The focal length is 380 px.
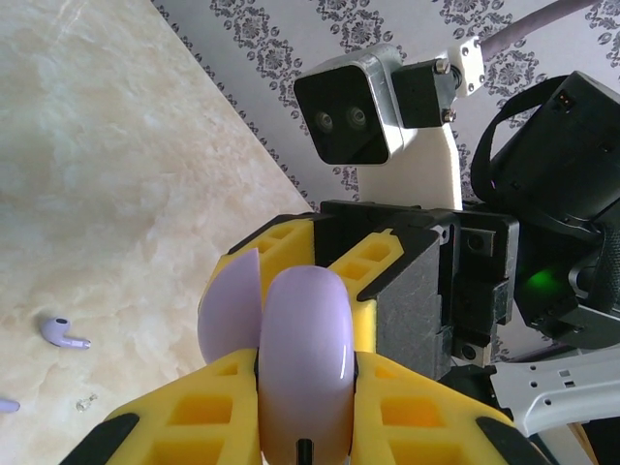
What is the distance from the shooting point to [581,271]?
0.660ft

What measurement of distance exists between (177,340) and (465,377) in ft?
0.975

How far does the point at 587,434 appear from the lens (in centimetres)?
50.6

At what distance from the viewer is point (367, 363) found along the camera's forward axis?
0.081 m

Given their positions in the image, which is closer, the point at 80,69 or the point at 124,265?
the point at 124,265

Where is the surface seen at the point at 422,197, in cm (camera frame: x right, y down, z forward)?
(5.2, -1.7, 16.7)

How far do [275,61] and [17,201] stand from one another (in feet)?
1.520

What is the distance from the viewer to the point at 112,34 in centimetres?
44.5

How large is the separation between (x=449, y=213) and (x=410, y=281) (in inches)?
1.59

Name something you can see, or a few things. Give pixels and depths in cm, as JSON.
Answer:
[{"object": "lilac case", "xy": [300, 368], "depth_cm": 7.1}]

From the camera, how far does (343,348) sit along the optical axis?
7.4 centimetres

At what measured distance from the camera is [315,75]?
0.501 feet

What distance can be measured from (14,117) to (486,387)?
1.618 ft

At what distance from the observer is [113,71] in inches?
16.33

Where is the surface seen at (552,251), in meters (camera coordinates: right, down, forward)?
(0.137, 0.009, 0.207)

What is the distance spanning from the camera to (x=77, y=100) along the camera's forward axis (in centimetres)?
35.5

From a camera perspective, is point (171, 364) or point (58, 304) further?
point (171, 364)

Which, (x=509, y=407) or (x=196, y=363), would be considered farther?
(x=509, y=407)
